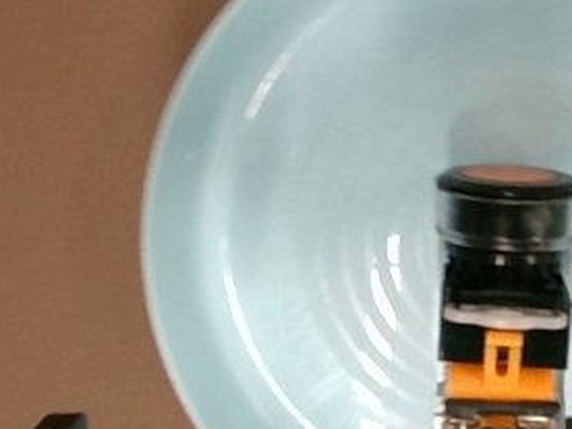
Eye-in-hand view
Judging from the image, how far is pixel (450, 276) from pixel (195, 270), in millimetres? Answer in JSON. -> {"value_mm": 71}
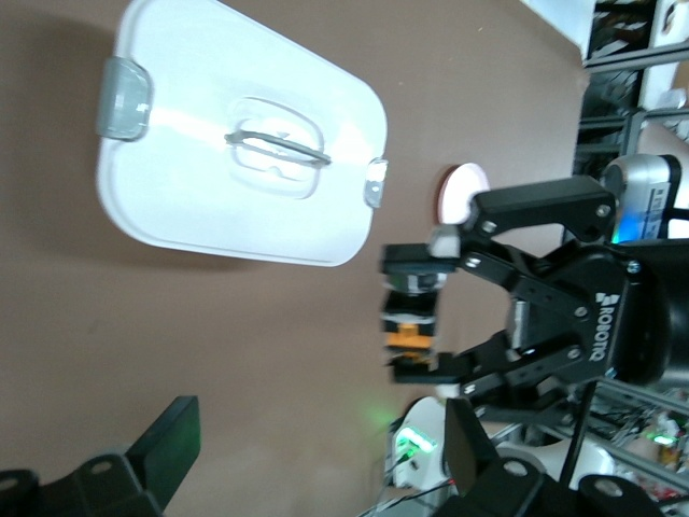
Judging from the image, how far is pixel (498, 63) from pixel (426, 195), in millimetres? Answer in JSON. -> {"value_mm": 381}
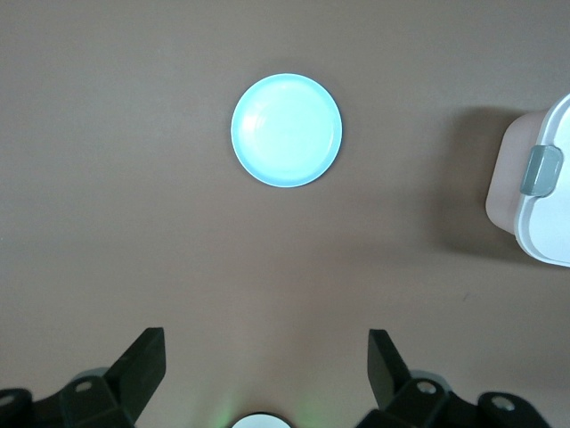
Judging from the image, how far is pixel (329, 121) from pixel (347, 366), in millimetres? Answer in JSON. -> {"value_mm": 464}
